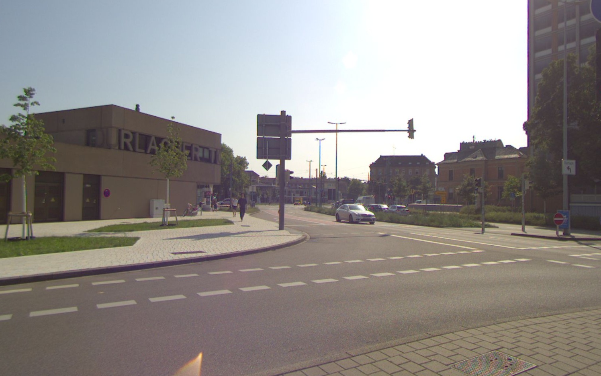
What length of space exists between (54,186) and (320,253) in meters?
19.6

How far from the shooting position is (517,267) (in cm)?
878

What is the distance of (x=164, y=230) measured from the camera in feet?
58.5

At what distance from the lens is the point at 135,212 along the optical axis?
28574 mm

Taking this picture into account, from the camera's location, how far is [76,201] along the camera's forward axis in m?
24.2

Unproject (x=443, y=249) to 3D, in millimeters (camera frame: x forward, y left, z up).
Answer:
(11840, -4224, -1762)

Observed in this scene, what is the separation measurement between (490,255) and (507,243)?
389cm

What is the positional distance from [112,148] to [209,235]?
15.2m

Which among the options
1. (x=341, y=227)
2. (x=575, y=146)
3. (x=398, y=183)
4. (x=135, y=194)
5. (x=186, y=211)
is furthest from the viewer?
(x=398, y=183)

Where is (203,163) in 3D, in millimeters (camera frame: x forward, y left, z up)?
(36004, 8895, 2171)

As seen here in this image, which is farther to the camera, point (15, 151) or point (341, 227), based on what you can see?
point (341, 227)

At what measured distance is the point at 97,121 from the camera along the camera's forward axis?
88.1 feet

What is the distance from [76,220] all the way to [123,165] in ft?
20.9

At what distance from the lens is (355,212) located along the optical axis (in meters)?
29.1

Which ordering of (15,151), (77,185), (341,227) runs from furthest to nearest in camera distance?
1. (77,185)
2. (341,227)
3. (15,151)

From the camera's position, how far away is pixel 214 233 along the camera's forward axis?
641 inches

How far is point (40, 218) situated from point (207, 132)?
16.7m

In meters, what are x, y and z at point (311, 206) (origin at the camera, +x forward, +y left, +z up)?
(63.24, -1.81, -2.84)

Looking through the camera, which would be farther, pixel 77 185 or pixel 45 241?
pixel 77 185

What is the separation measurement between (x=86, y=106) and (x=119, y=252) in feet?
70.0

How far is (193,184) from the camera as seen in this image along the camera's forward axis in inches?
1363

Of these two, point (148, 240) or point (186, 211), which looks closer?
point (148, 240)

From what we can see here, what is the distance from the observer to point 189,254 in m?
9.73
